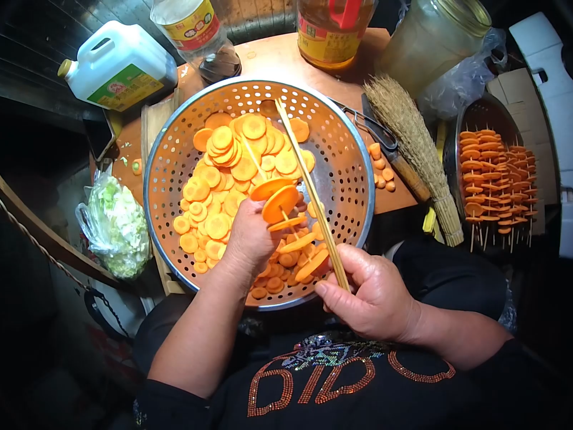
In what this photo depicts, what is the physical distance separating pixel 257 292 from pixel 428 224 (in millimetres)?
345

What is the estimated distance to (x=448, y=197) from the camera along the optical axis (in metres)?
0.33

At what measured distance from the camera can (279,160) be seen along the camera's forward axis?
356mm

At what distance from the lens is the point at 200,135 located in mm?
332

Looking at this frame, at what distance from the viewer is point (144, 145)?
35.9 cm

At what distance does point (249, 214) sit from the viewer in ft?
0.82

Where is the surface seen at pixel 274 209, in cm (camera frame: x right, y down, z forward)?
(-1.2, -0.6, 23.0)

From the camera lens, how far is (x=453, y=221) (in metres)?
0.34

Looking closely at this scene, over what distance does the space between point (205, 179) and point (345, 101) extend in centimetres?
28.7

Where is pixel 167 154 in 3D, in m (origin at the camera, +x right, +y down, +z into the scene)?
(-0.192, -0.095, 0.308)

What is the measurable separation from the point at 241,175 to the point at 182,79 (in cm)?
25.7

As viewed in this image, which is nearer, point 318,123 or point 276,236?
point 276,236

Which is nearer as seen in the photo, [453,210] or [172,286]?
[453,210]

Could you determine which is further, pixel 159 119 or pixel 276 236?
pixel 159 119

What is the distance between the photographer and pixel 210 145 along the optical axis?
33.6 cm

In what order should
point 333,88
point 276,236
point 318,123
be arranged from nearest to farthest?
point 276,236, point 318,123, point 333,88

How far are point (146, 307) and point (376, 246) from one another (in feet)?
2.16

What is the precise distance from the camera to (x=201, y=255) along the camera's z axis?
1.159 ft

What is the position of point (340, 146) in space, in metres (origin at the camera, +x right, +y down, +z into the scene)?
(0.081, -0.101, 0.310)

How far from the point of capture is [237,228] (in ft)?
0.82

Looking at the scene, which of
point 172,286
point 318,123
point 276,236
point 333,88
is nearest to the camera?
point 276,236

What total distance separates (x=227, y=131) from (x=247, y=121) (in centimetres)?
3.6

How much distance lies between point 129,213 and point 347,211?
39.7cm
